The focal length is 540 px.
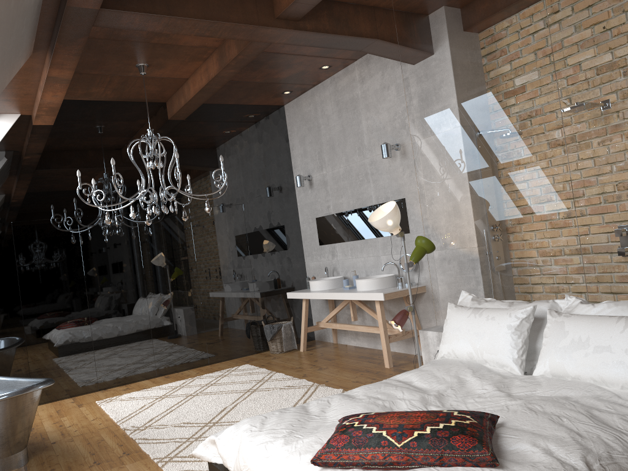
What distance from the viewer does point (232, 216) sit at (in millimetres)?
7205

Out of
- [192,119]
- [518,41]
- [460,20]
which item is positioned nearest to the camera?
[518,41]

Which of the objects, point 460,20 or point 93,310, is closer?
point 460,20

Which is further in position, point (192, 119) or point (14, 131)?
point (192, 119)

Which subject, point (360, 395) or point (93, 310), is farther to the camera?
point (93, 310)

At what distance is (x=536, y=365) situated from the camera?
3088 millimetres

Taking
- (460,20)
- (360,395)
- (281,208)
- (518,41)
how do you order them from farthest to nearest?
(281,208) → (460,20) → (518,41) → (360,395)

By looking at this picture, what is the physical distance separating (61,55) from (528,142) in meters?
3.60

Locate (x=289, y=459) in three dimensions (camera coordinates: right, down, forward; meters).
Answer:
(-0.11, 0.99, 2.41)

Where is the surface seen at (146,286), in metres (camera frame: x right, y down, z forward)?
(-2.02, 0.61, 6.55)

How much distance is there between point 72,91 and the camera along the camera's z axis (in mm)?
6032

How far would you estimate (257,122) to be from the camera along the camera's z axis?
7.52 m

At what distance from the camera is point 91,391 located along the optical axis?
6134mm

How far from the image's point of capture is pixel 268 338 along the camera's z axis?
22.8ft

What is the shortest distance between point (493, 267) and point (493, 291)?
0.19 metres

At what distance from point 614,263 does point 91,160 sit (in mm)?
5478

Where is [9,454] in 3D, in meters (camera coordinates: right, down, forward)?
(-2.16, 1.55, 3.86)

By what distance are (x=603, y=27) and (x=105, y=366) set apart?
5.78m

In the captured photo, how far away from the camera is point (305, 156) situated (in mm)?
7406

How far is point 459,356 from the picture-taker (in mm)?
3581

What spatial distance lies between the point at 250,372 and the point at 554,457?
434cm

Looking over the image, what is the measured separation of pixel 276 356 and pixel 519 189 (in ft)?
13.3

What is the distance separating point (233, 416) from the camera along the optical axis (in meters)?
4.47
